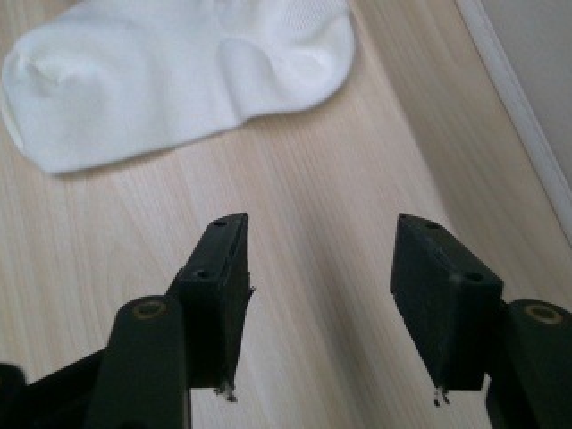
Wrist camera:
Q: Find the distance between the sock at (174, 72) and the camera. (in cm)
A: Somewhere near 17.1 centimetres.
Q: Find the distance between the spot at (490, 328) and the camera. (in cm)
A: Somewhere near 7.0 centimetres.
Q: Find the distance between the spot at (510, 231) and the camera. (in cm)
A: Somewhere near 15.0 centimetres.
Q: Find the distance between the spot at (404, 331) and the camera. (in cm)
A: Somewhere near 14.7 centimetres.
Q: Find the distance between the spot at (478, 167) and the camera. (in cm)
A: Somewhere near 15.4 centimetres.
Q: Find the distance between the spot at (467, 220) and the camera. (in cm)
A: Somewhere near 15.2 centimetres.
